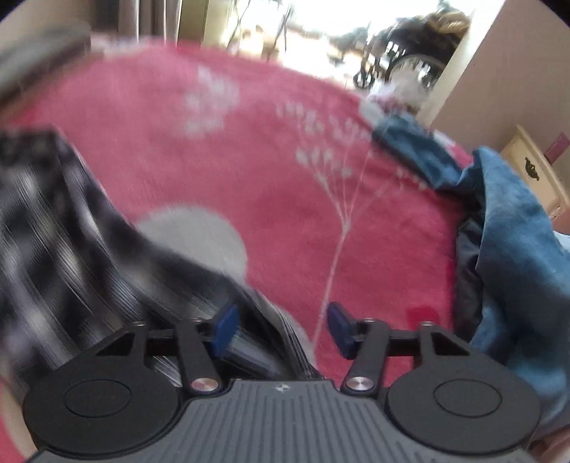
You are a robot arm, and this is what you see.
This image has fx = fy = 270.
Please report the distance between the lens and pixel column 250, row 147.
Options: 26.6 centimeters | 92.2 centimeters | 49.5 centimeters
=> 26.6 centimeters
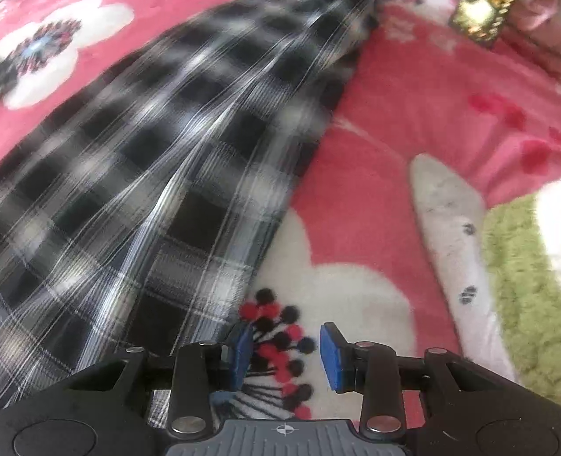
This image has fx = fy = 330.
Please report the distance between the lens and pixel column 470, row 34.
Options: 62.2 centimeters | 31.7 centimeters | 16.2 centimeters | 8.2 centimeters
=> 31.7 centimeters
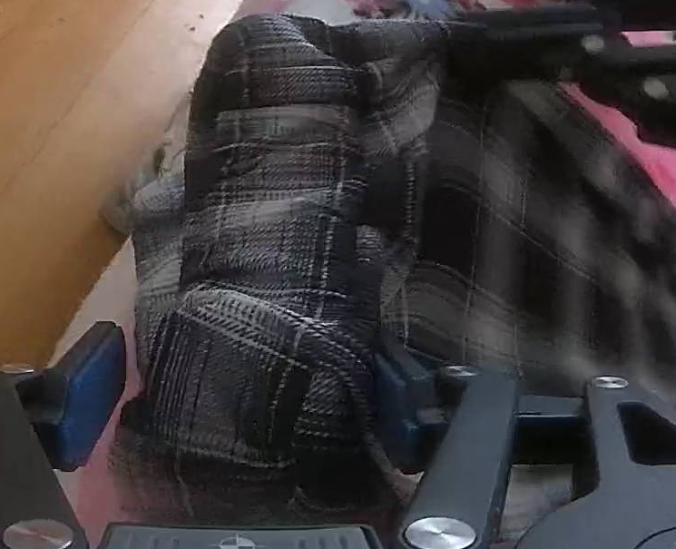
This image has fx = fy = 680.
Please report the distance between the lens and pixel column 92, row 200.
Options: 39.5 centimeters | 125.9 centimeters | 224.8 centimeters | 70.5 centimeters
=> 70.5 centimeters
